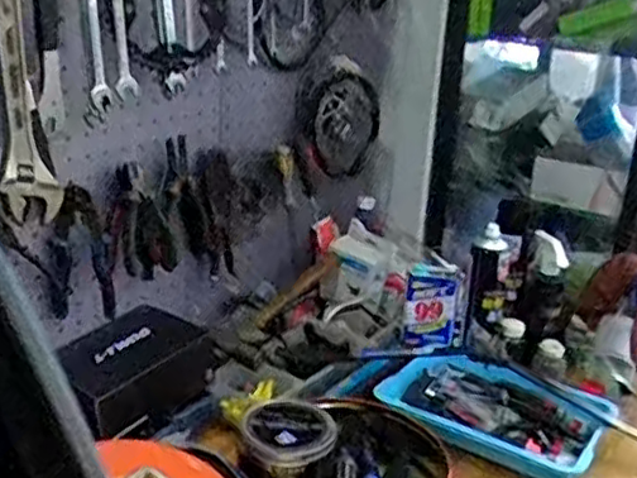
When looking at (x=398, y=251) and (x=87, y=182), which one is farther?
(x=398, y=251)

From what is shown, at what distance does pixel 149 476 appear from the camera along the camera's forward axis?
0.93 meters

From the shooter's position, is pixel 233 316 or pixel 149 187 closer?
pixel 149 187

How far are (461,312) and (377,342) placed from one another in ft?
0.51

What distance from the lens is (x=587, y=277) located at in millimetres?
1405

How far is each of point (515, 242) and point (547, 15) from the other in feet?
1.21

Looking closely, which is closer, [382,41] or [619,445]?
[619,445]

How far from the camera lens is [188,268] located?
124.8 cm

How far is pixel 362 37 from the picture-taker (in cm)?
140.1

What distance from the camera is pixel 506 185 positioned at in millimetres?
1495

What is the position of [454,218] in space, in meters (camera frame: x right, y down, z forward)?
(0.268, -0.041, 1.585)

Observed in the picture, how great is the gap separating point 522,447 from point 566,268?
372 millimetres

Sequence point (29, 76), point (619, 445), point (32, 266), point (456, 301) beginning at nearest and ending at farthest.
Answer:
point (29, 76)
point (32, 266)
point (619, 445)
point (456, 301)

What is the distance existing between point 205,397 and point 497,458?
1.414ft

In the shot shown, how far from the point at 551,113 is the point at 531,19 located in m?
0.16

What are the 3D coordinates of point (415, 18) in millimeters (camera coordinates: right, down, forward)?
(170, -388, 1412)

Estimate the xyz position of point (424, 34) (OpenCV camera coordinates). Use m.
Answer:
(0.187, -0.362, 1.423)

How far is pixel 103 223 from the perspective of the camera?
106.5cm

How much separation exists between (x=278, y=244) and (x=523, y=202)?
49.8 centimetres

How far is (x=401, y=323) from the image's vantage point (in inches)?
54.73

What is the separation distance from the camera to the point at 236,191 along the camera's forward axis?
1.29 meters

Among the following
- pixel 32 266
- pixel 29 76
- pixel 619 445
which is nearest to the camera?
pixel 29 76

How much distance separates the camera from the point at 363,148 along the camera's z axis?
1476 millimetres
